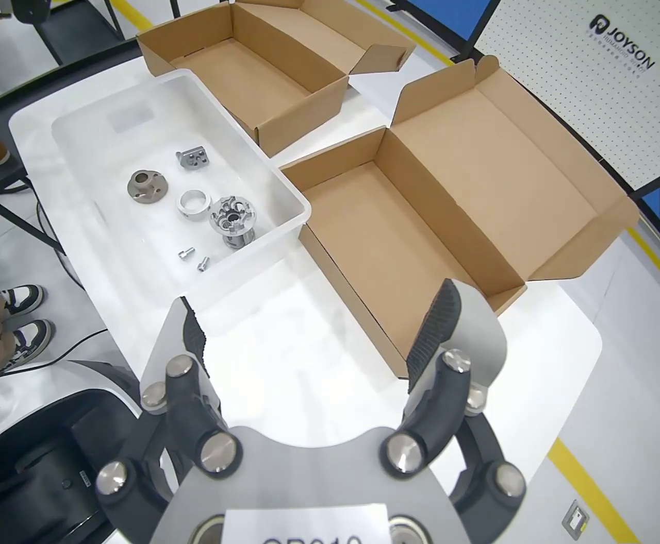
Input: What's the depth of the flanged hub near <147, 188> in this frame (metres)? Just the number.
Output: 0.348
Input: What margin of depth does the spot at <445, 230> have over the slotted cylinder near <233, 220> (metres)? Just the number.
Output: 0.080
Input: Okay, the spot at <522, 482> versus the small bracket near <193, 157>: which one's closer to the camera?
Output: spot at <522, 482>
Input: Length of the straight line joining the small bracket near <193, 157> and the flanged hub near <147, 188> (metres)? Just the number.
Output: 0.083
Input: What's the depth of the spot at <124, 343> in this frame (metres)? Just the number.
Output: 0.291
Input: What is the distance between the camera and the spot at <496, 183> (metres)? Just the number.
Output: 0.367
Input: What distance is the spot at <294, 151> from the camera at (metres)? Just the number.
Output: 0.431
Input: Could you estimate how far the spot at <517, 326> is from the camera (metres)? Just the number.
Output: 0.371
